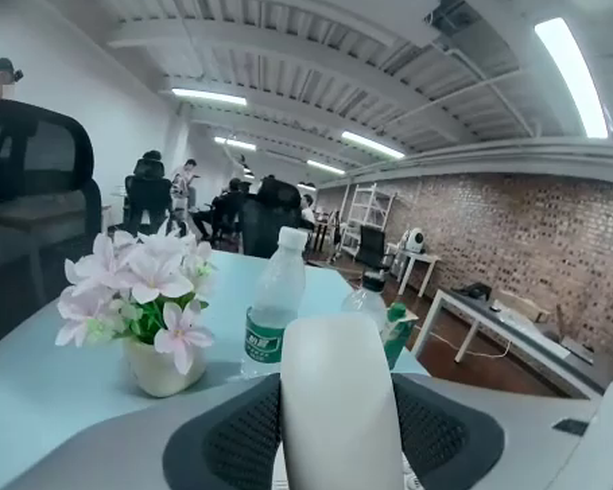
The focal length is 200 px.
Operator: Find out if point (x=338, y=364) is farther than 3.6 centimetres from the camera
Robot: yes
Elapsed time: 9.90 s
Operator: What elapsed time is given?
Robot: 9.90 s
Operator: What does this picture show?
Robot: A robot gripper's view of a light blue table with a pot of pink flowers and plastic bottles, in an office-like room with people, chairs and a brick wall.
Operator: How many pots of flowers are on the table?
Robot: There is one pot of flowers.
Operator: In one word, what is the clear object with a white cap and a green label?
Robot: Bottle
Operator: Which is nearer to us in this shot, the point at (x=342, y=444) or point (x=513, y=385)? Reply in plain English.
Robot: Of the point at (x=342, y=444) and point (x=513, y=385), nearest the camera position is the point at (x=342, y=444).
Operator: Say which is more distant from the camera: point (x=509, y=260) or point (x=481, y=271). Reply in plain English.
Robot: When point (x=509, y=260) and point (x=481, y=271) are compared by camera distance, the farther is point (x=481, y=271).
